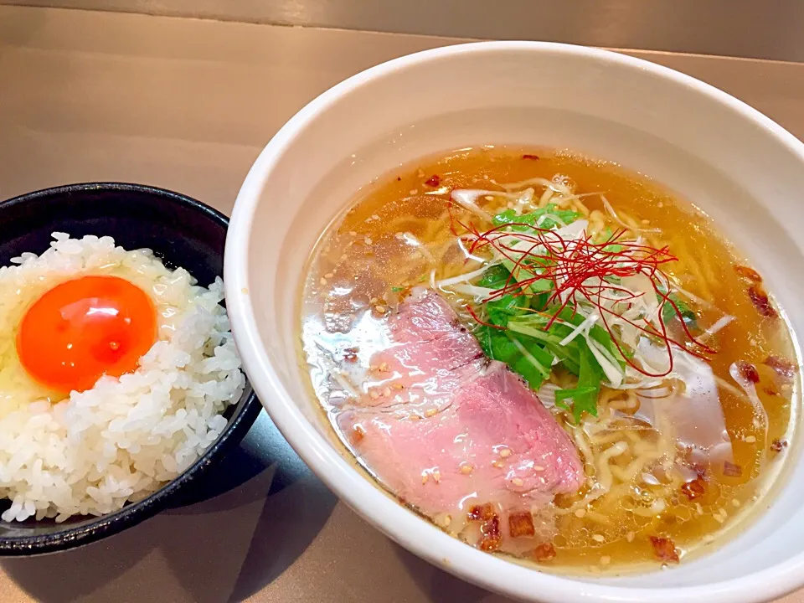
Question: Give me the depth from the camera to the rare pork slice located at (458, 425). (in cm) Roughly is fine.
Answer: Looks like 24 cm.

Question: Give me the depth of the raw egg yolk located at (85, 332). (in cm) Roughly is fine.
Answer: Looks like 28 cm.

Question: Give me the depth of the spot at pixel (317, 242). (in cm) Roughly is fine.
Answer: Looks like 27 cm.

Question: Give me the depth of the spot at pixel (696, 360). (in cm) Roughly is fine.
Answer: Looks like 26 cm.

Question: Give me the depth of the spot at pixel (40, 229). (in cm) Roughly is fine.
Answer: Looks like 29 cm.

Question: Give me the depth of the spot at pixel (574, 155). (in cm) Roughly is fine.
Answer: Looks like 30 cm.

